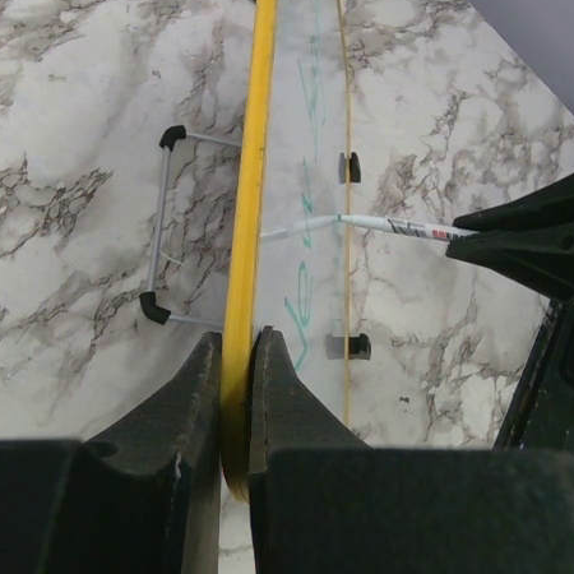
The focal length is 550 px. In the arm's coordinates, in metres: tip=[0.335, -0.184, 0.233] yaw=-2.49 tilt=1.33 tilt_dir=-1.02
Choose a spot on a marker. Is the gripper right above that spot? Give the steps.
Marker: pixel (422, 230)
Spot straight below the gripper: (105, 446)
Offset right in the picture ~ 0.170 m
Offset up in the picture ~ 0.132 m
Picture right, in the arm's axes = (cos(yaw), sin(yaw)) = (cos(-2.49), sin(-2.49)) = (-0.795, -0.606)
Picture up, in the arm's axes = (-sin(yaw), cos(yaw)) = (0.606, -0.795)
Move = offset right * picture right + offset up * picture up = 0.170 * (-0.795, -0.606) + 0.132 * (0.606, -0.795) = (-0.055, -0.208) m
Goal = tip + move = (0.335, -0.184) + (-0.055, -0.208) = (0.280, -0.392) m
Length of the move = sqrt((-0.055)**2 + (-0.208)**2) = 0.215 m
Lined up (within 0.02 m)? 0.215 >= 0.02, so no
